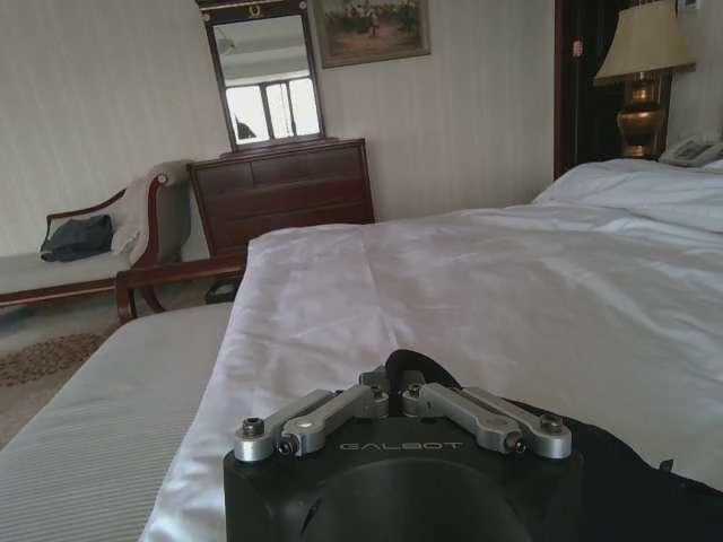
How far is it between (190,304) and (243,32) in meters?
1.87

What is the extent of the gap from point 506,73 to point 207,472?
11.696 ft

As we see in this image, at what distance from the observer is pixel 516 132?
3475 mm

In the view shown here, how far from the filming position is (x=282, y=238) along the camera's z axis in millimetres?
1481

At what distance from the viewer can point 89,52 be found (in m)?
2.97

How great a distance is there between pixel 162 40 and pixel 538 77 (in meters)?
2.72

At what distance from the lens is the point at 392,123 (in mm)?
3348

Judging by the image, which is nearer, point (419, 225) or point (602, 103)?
point (419, 225)

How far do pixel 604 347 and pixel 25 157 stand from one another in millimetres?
3800

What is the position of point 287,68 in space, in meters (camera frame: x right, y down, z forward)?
(-0.528, -1.464, 3.110)

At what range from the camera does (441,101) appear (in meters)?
3.34

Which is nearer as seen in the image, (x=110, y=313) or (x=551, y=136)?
(x=110, y=313)

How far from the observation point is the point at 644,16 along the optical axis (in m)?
2.05

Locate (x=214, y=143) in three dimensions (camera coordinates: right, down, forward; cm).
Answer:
(-108.4, -97.0, 323.7)

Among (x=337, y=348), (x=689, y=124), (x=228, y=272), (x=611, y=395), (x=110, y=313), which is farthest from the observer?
(x=110, y=313)

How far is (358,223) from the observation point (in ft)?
10.08

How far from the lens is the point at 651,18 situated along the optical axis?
6.695 feet

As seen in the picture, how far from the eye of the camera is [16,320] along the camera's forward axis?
299.0cm

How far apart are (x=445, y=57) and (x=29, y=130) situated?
2.98 meters

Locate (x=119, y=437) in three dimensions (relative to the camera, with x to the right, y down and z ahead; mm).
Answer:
(-473, 313, 859)

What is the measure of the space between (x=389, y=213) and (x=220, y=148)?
1359 mm

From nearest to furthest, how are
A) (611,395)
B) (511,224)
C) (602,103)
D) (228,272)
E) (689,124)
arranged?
(611,395), (511,224), (228,272), (689,124), (602,103)

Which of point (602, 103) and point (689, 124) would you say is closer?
point (689, 124)
